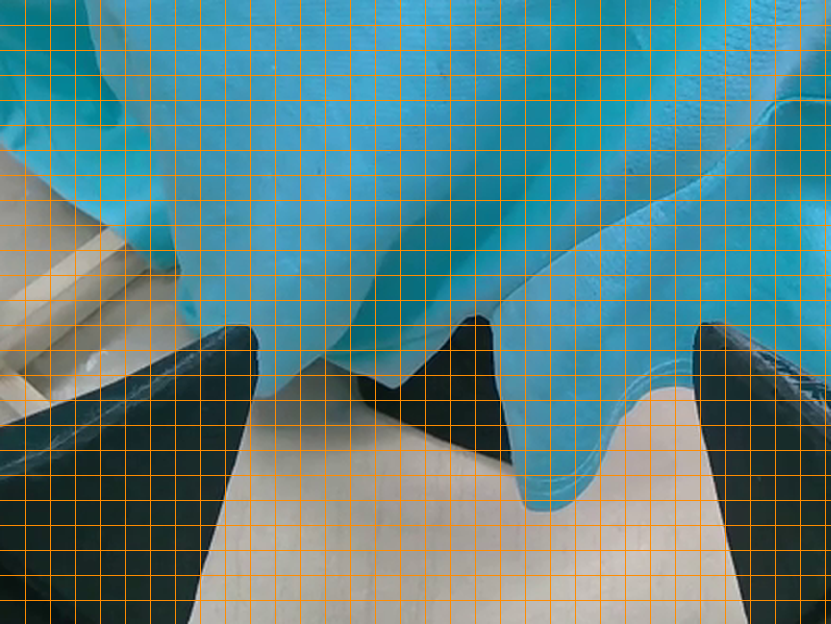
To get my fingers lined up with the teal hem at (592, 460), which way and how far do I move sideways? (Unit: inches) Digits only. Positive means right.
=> +1.3
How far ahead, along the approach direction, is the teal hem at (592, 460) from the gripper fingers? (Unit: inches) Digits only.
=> 0.7
